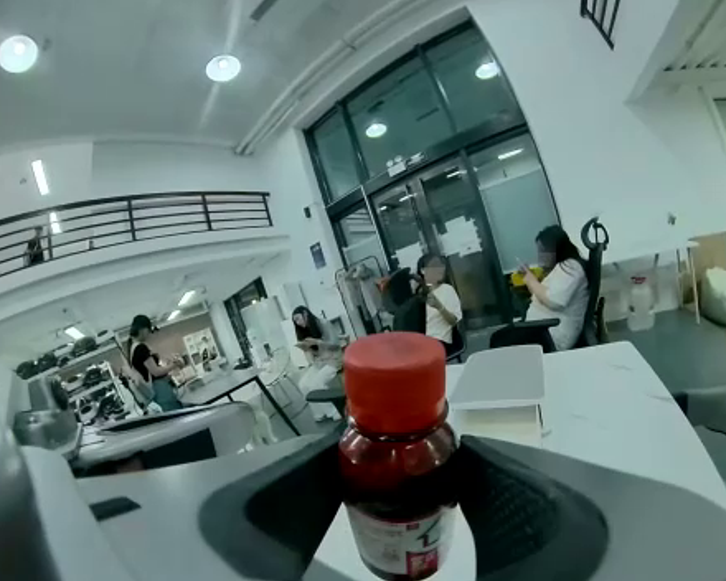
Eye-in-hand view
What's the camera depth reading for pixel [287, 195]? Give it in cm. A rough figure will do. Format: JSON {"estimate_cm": 475}
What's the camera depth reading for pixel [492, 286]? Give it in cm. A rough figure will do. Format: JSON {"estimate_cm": 308}
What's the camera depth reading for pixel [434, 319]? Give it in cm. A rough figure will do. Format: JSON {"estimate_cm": 180}
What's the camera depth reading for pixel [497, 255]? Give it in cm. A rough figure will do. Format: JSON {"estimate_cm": 299}
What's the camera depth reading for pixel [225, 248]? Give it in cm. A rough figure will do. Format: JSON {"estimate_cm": 410}
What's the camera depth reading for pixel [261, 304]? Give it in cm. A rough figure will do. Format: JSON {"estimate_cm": 530}
